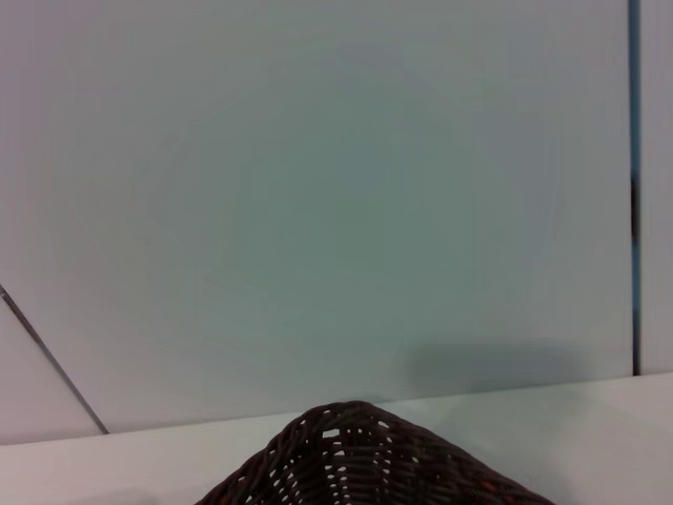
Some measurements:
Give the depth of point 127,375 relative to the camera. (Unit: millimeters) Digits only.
590
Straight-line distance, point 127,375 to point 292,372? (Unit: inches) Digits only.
6.1
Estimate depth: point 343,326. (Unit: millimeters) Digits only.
530
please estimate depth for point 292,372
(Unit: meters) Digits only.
0.573
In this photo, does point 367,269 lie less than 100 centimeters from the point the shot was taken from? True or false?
true
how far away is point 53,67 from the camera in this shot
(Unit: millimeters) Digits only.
397
